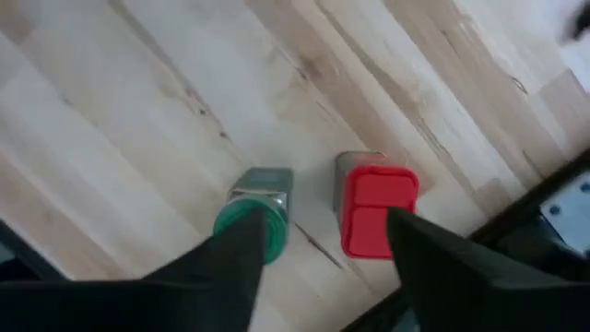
- Depth estimate for the surface at (x=383, y=41), please.
- About 25.4 cm.
- What's the length of the vector from the surface at (x=194, y=47) to the surface at (x=232, y=115)?
- About 6.6 cm.
- If I'm looking through this camera, how far away is the surface at (x=474, y=311)?
- About 6.1 cm.
- How far is the surface at (x=169, y=149) from me, looking through this camera?
- About 27.6 cm.
- Which is more close to camera, the surface at (x=233, y=279) or the surface at (x=232, y=115)?
- The surface at (x=233, y=279).
- Camera distance of the surface at (x=194, y=47)?
- About 25.8 cm.
